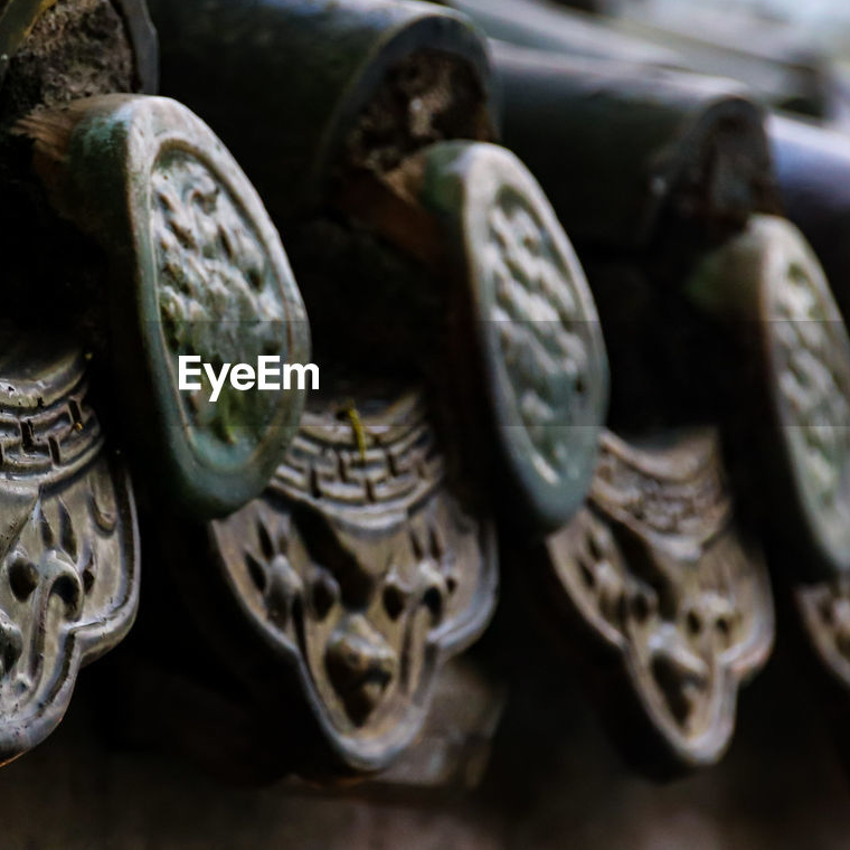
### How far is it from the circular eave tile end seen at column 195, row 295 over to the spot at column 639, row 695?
32.0cm.

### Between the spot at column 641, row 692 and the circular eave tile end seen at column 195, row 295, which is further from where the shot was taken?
The spot at column 641, row 692.

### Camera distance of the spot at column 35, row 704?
79.0cm.

